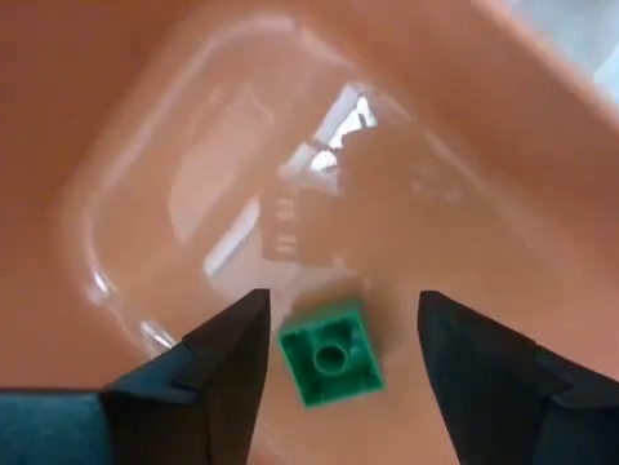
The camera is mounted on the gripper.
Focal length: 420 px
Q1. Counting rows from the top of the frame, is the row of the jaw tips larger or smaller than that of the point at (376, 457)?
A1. Smaller.

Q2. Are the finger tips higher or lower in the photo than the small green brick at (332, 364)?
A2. Higher.

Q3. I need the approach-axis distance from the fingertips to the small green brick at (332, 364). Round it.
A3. 0.03 meters.

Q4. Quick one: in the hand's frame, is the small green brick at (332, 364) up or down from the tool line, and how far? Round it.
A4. 0.04 meters down.

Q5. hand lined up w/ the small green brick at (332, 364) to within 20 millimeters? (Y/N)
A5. N.

